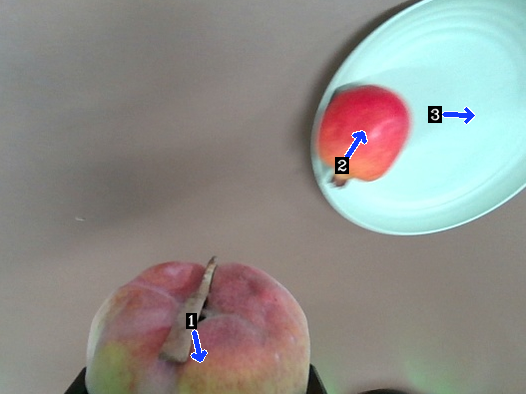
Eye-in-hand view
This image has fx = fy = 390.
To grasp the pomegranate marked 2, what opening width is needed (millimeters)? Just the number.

67

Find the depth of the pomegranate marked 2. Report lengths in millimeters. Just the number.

299

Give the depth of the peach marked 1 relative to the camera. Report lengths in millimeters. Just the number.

116

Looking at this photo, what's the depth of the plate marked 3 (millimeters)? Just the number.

353

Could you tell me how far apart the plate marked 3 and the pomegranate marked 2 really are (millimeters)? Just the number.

137

